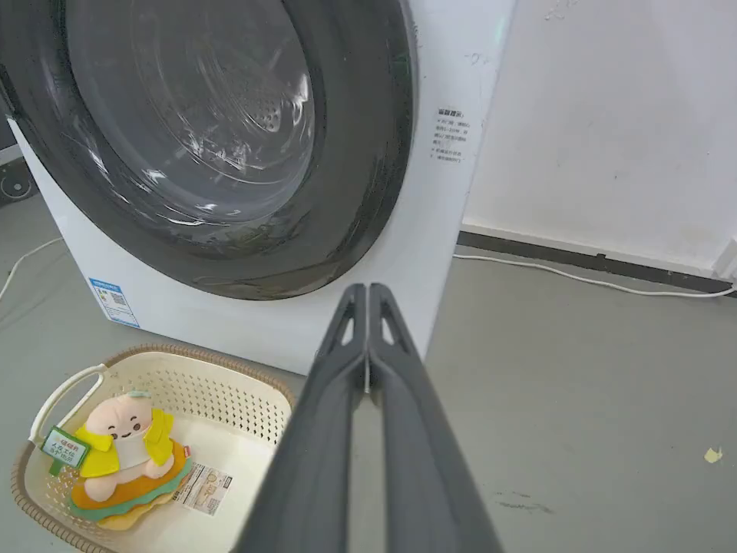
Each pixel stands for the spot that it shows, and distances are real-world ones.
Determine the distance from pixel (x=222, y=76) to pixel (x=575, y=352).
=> 77.6 cm.
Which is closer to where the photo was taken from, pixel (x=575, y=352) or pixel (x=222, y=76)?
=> Pixel (x=222, y=76).
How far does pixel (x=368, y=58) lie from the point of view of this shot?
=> 28.2 cm.
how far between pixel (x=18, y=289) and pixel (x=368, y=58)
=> 97.2 cm.
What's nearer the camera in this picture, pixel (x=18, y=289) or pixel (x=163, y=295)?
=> Pixel (x=163, y=295).
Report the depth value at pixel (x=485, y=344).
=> 76.7 cm.
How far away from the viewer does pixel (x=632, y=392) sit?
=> 69.3 cm.
